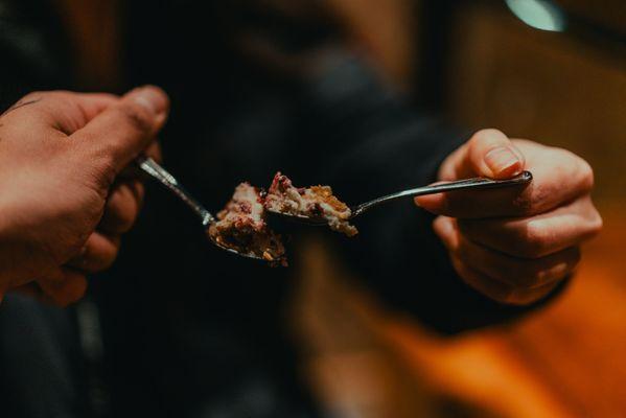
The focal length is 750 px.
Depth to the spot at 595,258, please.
524 mm

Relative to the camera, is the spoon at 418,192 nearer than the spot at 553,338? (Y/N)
Y

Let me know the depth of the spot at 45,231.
356 mm

